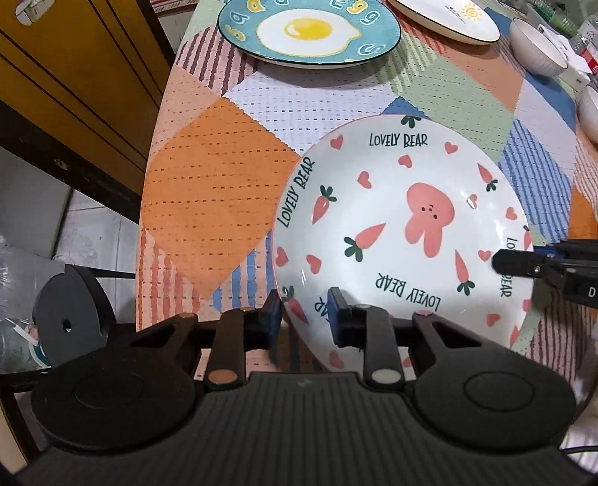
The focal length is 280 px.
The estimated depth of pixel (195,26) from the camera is 27 cm.
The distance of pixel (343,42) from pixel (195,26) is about 19 cm.
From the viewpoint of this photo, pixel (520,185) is 22 cm away.
